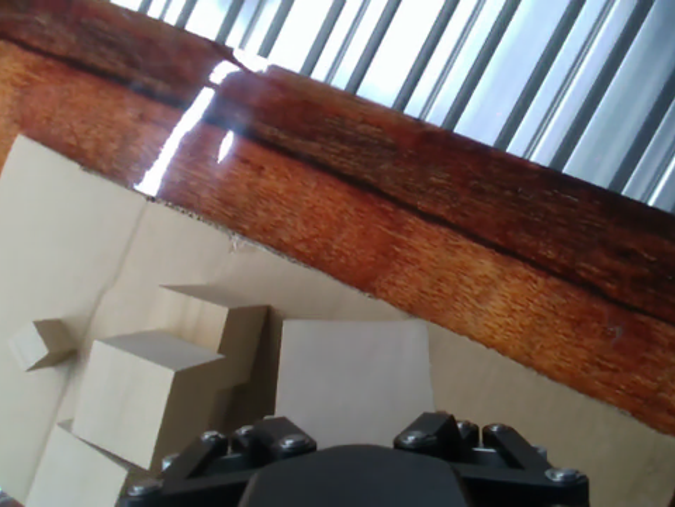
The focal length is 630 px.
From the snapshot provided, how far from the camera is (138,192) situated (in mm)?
530

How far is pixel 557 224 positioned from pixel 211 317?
9.48 inches

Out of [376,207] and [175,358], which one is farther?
[376,207]

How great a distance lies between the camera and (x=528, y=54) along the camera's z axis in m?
0.43

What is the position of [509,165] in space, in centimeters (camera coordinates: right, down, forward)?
(11.9, -6.1, 43.3)

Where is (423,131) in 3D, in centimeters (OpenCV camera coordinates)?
(6.2, -8.8, 45.5)

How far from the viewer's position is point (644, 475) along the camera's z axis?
0.40 meters

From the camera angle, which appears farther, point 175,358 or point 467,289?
point 467,289

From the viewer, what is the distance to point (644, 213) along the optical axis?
1.327 ft

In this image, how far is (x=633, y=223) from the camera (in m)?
0.41

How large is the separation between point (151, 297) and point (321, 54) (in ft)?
0.77

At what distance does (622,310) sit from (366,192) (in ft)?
0.63

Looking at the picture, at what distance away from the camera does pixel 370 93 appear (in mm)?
470

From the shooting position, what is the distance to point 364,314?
0.46 metres

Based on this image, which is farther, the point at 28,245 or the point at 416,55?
the point at 28,245

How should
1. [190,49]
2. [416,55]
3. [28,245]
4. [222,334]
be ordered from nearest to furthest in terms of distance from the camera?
1. [222,334]
2. [416,55]
3. [190,49]
4. [28,245]

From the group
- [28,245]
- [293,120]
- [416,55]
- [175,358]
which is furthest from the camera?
[28,245]

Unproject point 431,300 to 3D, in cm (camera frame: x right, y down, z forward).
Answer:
(6.7, 3.3, 44.9)

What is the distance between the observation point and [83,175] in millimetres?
546

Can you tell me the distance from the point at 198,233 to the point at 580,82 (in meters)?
0.30

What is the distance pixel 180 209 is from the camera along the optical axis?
517 millimetres

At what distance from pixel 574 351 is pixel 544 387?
0.03 m
